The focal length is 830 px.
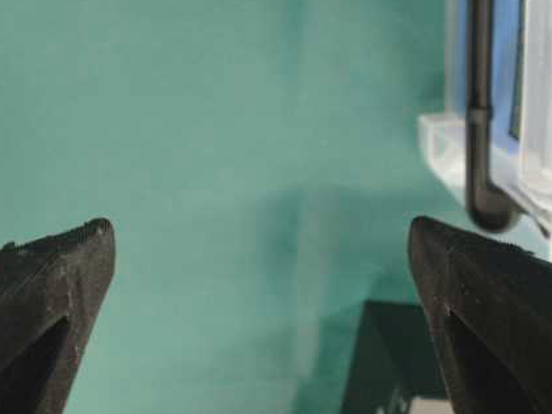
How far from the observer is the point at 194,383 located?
0.44 m

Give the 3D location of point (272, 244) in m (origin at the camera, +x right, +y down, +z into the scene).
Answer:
(-0.002, 0.019, 0.417)

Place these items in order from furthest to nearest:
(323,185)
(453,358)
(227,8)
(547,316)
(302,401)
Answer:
1. (302,401)
2. (323,185)
3. (227,8)
4. (453,358)
5. (547,316)

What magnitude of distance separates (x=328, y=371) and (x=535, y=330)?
0.35m

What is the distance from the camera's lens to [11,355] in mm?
115

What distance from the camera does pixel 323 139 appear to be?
0.40 meters

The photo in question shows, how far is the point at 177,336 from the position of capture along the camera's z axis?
0.43m

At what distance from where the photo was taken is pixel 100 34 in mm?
366

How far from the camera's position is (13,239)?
0.39 m

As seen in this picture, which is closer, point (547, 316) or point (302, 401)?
point (547, 316)

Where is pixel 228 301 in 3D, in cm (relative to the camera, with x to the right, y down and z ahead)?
(-2.4, 4.8, 42.4)

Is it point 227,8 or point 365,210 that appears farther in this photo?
point 365,210

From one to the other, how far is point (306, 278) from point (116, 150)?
0.12 meters

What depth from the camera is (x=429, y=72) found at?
1.304 feet

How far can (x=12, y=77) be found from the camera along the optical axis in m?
0.37

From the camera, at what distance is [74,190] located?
39.0 centimetres

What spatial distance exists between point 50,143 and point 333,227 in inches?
5.64

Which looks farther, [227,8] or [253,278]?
[253,278]

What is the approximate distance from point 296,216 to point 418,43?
0.331 feet

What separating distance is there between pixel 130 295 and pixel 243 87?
119 mm

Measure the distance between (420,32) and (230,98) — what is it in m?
0.09

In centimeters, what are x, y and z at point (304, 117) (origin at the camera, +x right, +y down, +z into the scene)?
(1.4, -4.2, 39.5)

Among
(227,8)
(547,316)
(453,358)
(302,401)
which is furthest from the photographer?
(302,401)
